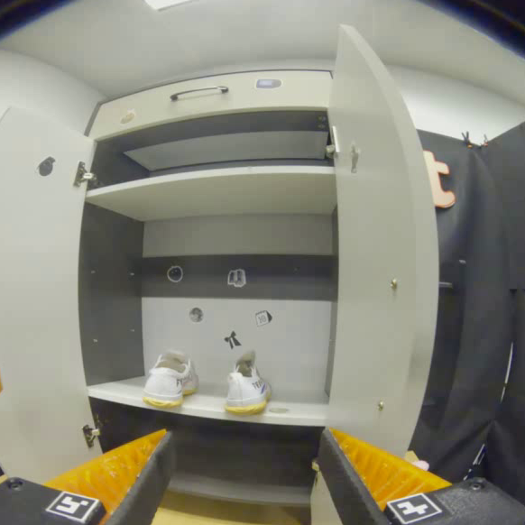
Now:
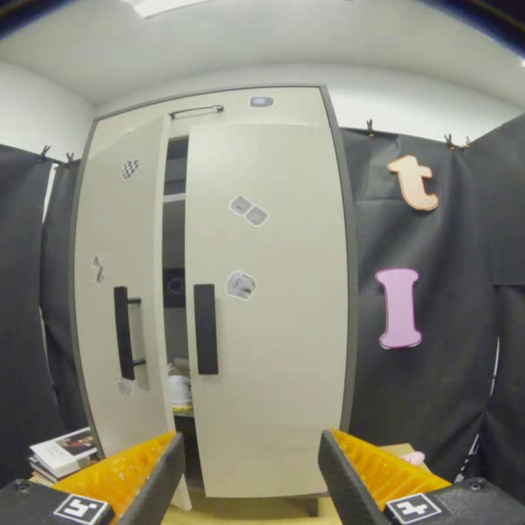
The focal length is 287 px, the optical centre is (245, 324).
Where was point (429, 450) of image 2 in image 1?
[433, 458]
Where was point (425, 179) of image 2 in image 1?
[442, 175]
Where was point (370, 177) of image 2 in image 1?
hidden
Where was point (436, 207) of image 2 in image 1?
[452, 204]
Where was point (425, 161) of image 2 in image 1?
[442, 158]
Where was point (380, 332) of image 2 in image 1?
hidden
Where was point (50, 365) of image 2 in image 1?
hidden
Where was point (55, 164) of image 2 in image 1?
hidden
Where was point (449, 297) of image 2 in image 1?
[464, 298]
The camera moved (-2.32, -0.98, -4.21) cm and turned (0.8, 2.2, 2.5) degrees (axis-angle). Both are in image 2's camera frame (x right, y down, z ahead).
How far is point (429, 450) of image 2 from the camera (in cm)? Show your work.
Match in image 1: (433, 458)
Lens distortion: too large to triangulate
Estimated depth ≈ 93.0 cm
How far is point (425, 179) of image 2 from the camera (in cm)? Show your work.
Match in image 1: (442, 175)
Lens distortion: too large to triangulate
Estimated depth ≈ 81.9 cm
